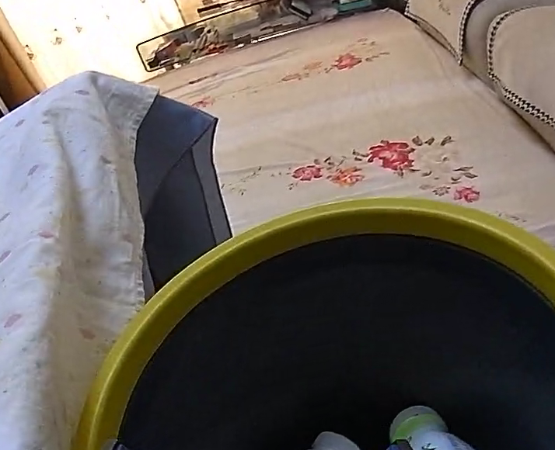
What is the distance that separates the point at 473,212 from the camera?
218 mm

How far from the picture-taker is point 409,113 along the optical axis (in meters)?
1.294

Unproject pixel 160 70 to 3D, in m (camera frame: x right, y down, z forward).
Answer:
(-0.606, -0.856, 2.435)

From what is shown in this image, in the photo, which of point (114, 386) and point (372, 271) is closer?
point (114, 386)

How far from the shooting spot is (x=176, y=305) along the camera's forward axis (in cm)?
23.5

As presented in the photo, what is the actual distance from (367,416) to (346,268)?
0.122 metres

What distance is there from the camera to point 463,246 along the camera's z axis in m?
0.218

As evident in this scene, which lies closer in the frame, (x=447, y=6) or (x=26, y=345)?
(x=26, y=345)

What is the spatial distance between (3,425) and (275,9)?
2450 mm

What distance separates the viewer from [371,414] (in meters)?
0.304

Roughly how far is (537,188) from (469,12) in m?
0.629

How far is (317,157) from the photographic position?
124.1cm

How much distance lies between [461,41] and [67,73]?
89.46 inches

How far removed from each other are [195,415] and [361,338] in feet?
0.343

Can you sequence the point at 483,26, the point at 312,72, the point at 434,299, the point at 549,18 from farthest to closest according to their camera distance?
1. the point at 312,72
2. the point at 483,26
3. the point at 549,18
4. the point at 434,299

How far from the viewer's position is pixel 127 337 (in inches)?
8.67

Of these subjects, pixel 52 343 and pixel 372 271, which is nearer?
pixel 52 343

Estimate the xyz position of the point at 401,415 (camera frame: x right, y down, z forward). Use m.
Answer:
(0.083, 0.122, 0.289)

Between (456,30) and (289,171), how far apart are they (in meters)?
0.713

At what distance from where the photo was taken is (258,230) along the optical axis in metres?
0.252

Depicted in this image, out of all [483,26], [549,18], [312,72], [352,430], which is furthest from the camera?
[312,72]

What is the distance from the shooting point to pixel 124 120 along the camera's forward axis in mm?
422

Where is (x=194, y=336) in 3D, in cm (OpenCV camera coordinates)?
(-4.3, 5.7, 24.1)
